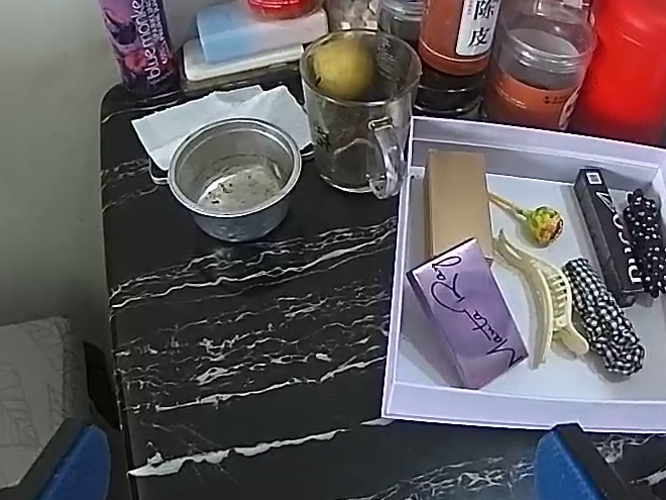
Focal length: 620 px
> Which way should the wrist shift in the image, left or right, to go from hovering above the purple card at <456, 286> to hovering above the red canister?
right
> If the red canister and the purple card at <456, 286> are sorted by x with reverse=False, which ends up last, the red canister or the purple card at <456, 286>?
the red canister
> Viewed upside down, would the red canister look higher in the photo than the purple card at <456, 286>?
no
